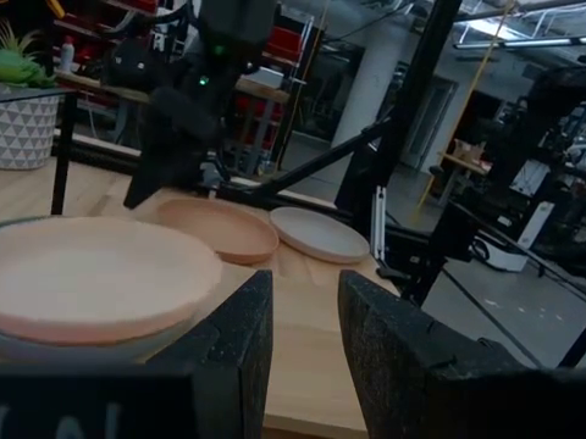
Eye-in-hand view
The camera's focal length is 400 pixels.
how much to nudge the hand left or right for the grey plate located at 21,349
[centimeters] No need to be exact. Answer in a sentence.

With respect to the gripper tips, the lateral displacement of the grey plate located at 21,349 is 17 cm to the left.

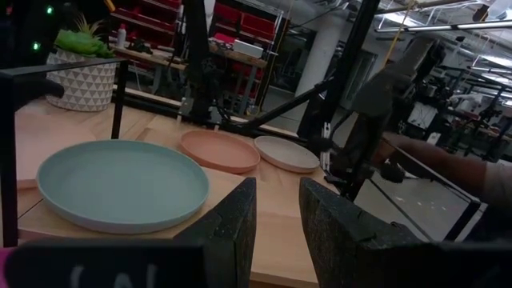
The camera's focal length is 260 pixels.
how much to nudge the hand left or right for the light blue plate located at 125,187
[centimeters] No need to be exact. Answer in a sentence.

With respect to the gripper tips, the lateral displacement of the light blue plate located at 125,187 is 18 cm to the left.

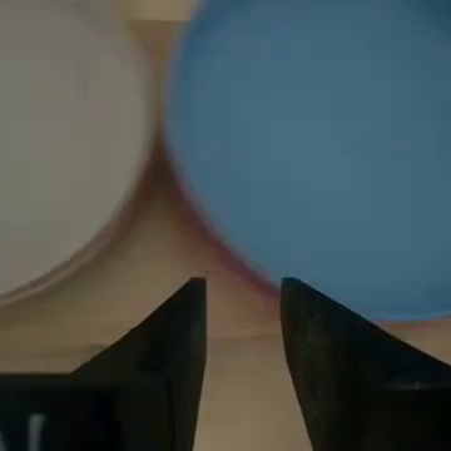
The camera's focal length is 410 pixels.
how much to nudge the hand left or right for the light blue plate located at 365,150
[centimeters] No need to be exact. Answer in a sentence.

With respect to the gripper tips, the lateral displacement of the light blue plate located at 365,150 is 8 cm to the right.

